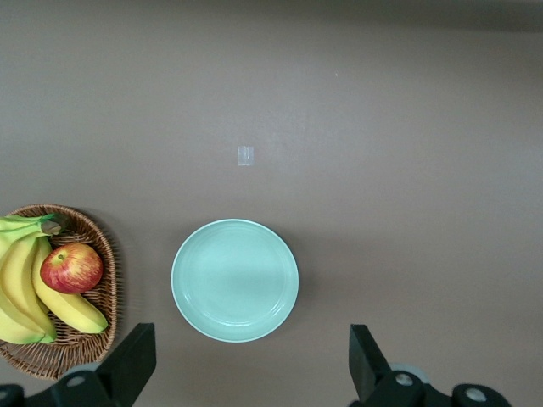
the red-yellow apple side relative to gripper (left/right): left
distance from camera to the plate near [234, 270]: 20.7 in
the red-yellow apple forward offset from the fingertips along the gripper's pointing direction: 11.6 in
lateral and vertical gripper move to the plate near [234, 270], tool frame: left by 2.1 in, down by 2.8 in
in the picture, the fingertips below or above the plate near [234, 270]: below
